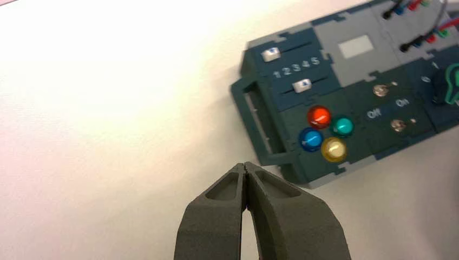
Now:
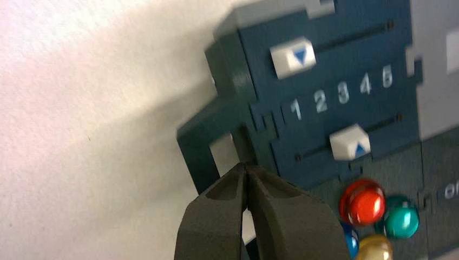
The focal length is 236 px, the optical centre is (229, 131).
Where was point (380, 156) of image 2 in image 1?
[323, 94]
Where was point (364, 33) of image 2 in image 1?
[299, 46]
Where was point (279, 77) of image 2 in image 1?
[265, 62]
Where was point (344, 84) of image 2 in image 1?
[295, 64]
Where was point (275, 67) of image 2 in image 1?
[263, 59]
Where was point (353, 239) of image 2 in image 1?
[317, 136]
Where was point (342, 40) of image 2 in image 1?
[291, 48]
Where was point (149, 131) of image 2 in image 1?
[212, 112]
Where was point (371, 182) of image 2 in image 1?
[321, 106]
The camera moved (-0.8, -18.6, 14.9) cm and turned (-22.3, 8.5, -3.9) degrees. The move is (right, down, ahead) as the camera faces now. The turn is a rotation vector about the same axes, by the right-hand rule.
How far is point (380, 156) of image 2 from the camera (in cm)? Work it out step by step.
Same point in image 1: (323, 94)
Lens distortion: small
With the camera's turn undone = (323, 94) rotated by (22.3, -8.5, 3.9) degrees = (300, -1)
Shift in y = -1 - 156 = -157 px
Pixels from centre = -1 - 131 = -132 px
Depth = (focal length * move down - pixels from centre * move ahead) / shift = (236 * (-18.6) - (-132) * 14.9) / (-157) = (-4389.6 - (-1966.8)) / (-157) = -2422.8 / (-157) = 15.4 cm
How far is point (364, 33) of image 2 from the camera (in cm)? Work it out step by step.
Same point in image 1: (299, 46)
Lens distortion: small
With the camera's turn undone = (299, 46) rotated by (22.3, -8.5, 3.9) degrees = (285, -70)
Shift in y = -70 - 33 = -103 px
Pixels from centre = -70 - 131 = -201 px
Depth = (focal length * move down - pixels from centre * move ahead) / shift = (236 * (-18.6) - (-201) * 14.9) / (-103) = (-4389.6 - (-2994.9)) / (-103) = -1394.7 / (-103) = 13.5 cm
